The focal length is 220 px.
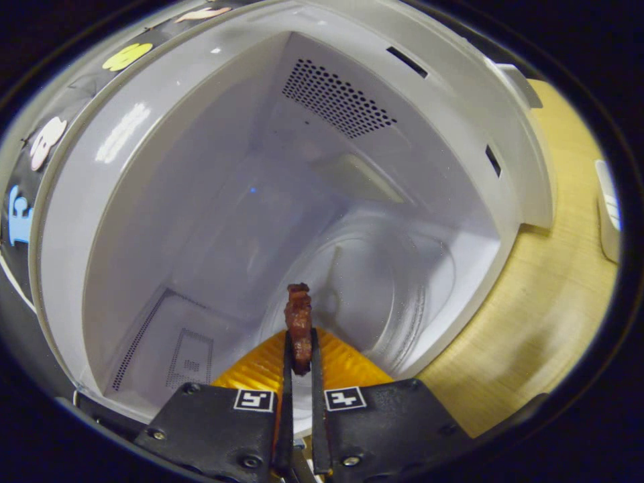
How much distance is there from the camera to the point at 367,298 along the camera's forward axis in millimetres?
195

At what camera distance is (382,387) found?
6.3 cm

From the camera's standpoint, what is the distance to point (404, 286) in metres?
0.169

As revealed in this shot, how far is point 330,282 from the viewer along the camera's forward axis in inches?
10.00

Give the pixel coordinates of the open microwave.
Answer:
(210, 200)

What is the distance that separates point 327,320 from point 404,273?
9.9 cm

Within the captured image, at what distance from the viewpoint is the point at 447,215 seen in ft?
0.474

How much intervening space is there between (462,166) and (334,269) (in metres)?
0.202

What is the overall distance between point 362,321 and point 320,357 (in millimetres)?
94

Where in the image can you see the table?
(538, 295)

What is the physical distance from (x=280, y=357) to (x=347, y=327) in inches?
4.24

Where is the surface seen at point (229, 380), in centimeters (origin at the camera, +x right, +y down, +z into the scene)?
(-3.7, 6.8, 6.8)

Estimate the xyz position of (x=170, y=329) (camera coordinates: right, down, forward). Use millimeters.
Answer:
(-202, 137, 216)

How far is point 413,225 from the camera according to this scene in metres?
0.197

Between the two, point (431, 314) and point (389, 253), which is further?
point (389, 253)

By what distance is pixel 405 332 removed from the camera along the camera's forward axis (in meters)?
0.139

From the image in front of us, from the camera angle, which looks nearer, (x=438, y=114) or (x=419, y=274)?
(x=438, y=114)

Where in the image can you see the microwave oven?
(129,127)

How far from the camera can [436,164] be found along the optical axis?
0.328 feet

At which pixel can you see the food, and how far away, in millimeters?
[298, 322], 127 millimeters

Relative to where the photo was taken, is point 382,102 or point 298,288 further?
point 298,288
